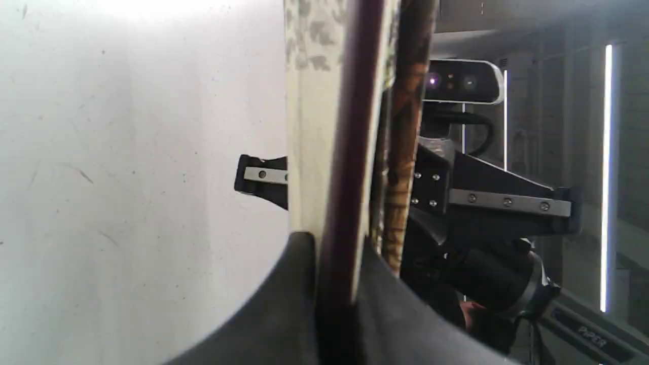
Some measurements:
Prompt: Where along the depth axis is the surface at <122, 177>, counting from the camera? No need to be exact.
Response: Estimated at 22 cm.

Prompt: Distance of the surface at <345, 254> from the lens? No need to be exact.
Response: The camera is 9 cm from the surface at <345, 254>.

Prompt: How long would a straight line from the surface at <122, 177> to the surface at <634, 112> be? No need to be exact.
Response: The distance is about 455 cm.

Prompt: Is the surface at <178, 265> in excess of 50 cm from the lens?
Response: no

